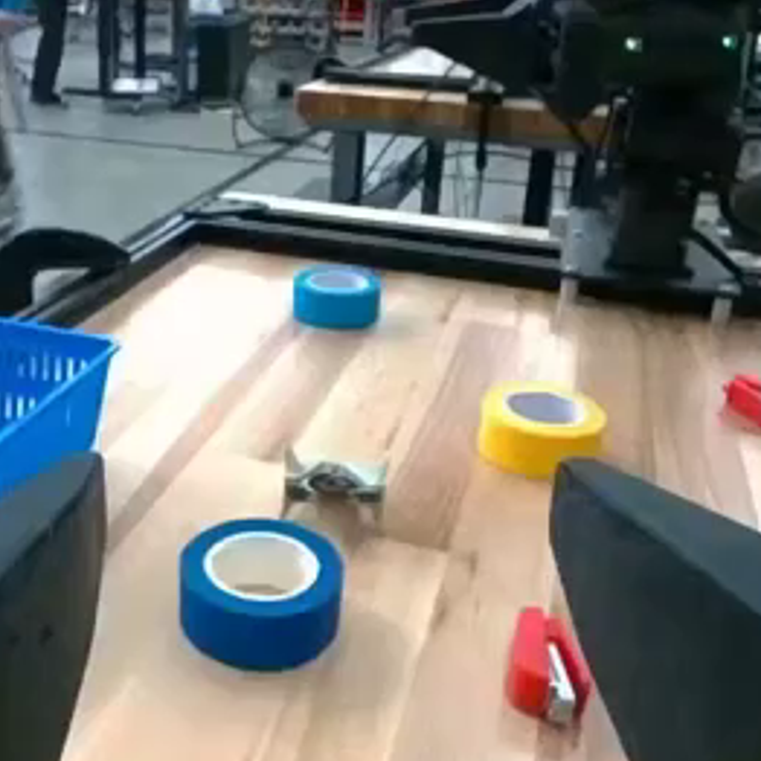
Operator: How much jaw opening does the blue tape roll located at [262, 567] require?
Robot: roughly 58 mm
Operator: Does the yellow roll located at [541, 419] stretch wider than 140 mm?
Robot: no
Operator: Which one is more distant from the lens: the blue tape roll located at [262, 567] or the yellow roll located at [541, 419]?
Robot: the yellow roll
